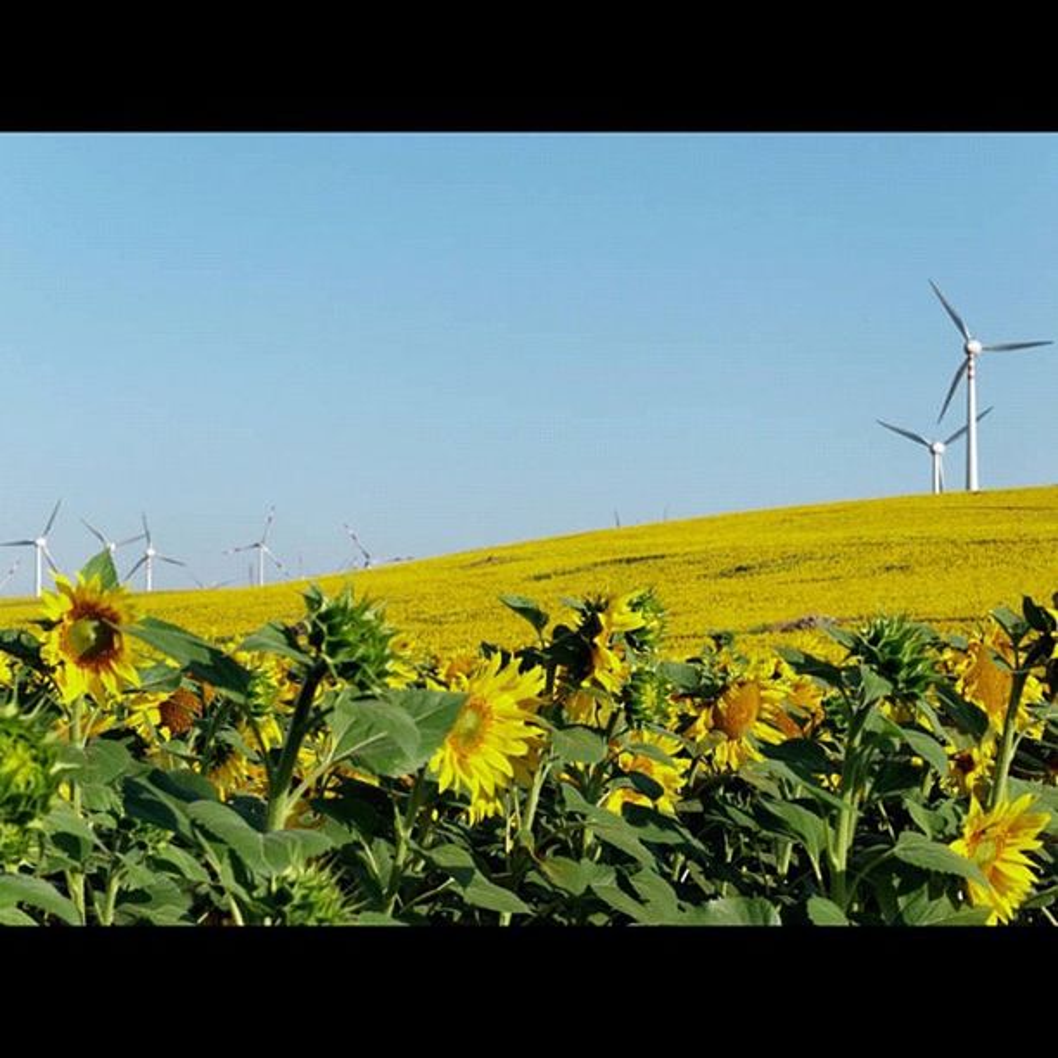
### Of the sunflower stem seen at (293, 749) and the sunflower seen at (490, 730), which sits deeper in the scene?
Farther: the sunflower

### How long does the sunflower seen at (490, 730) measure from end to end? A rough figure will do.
Probably 0.2m.

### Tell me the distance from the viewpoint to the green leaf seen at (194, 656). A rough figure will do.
Roughly 2.9m from the viewpoint.

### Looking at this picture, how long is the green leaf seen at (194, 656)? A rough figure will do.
About 0.2m.

